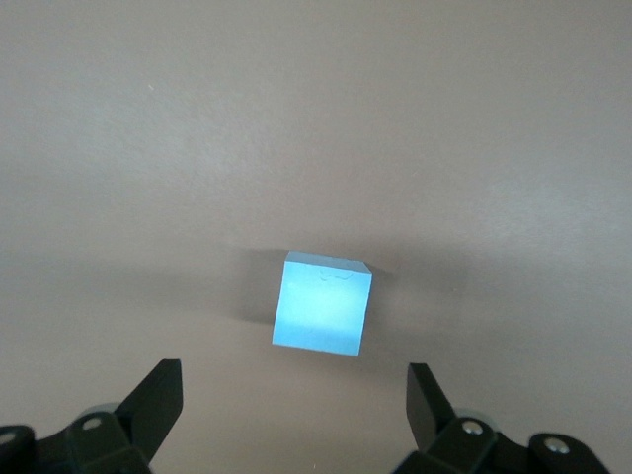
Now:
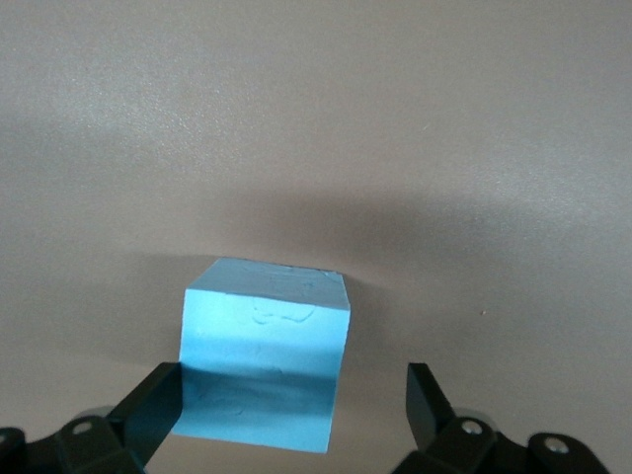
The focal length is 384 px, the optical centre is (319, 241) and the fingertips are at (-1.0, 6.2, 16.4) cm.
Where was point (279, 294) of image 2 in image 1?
[334, 265]
